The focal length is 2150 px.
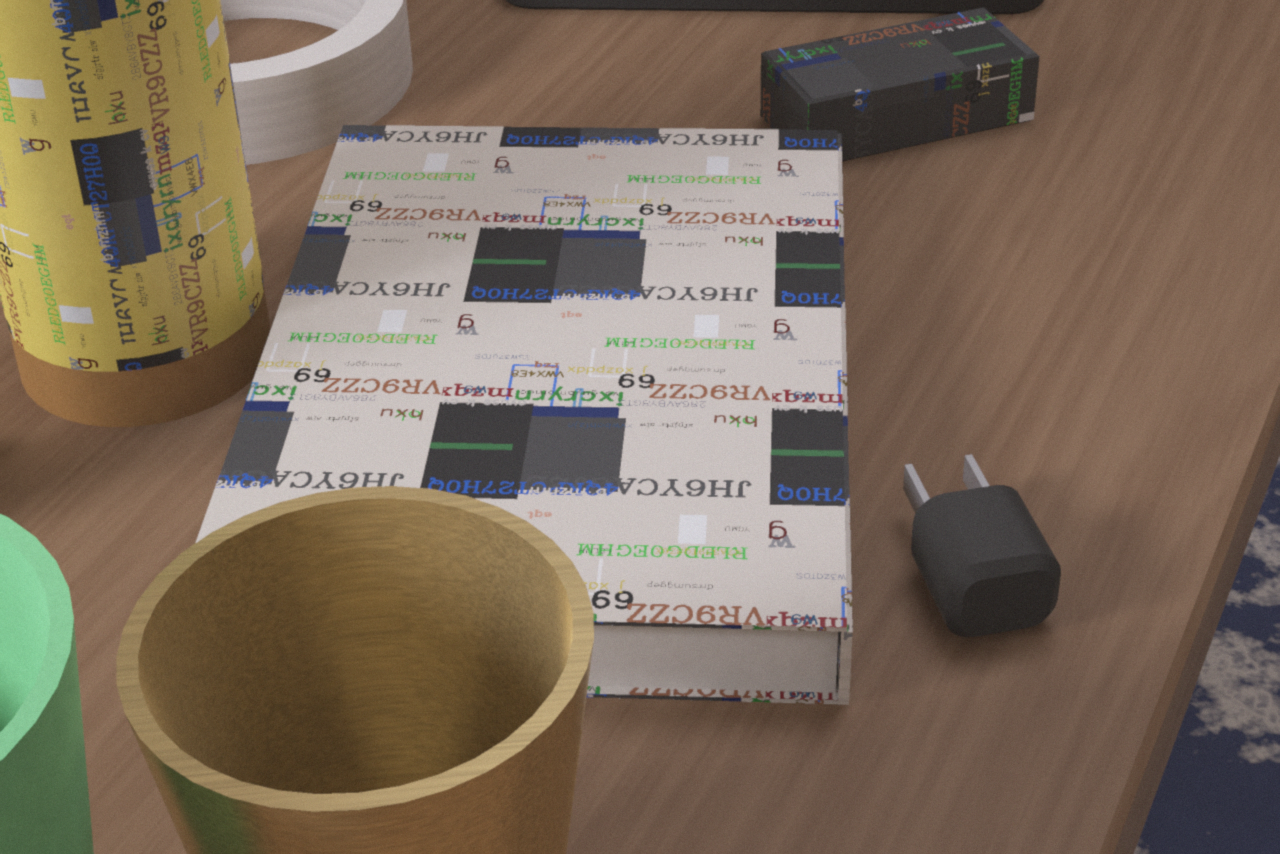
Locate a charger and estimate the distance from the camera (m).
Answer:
(982,555), 0.400 m

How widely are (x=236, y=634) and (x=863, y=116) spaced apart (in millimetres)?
274

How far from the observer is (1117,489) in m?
0.445

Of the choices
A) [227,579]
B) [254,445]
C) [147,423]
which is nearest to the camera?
[227,579]

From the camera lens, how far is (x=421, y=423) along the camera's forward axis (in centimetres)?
43.7

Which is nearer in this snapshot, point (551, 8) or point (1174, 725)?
point (1174, 725)

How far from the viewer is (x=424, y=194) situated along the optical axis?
509 mm

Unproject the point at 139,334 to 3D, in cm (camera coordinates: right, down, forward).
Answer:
(-10.6, -2.0, 45.6)

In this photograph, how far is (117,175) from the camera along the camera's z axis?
434 millimetres

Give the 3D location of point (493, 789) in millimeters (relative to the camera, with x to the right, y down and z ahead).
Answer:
(-19, 48, 285)

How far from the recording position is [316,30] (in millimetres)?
621

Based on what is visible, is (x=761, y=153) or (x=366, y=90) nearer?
(x=761, y=153)

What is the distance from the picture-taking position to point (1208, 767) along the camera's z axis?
4.729 feet

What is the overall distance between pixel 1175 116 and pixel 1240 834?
0.928m

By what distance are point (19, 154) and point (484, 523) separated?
0.163 metres

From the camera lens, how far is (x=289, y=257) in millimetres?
524

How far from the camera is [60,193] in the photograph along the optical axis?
43.5 cm

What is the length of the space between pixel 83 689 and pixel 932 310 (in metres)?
0.211
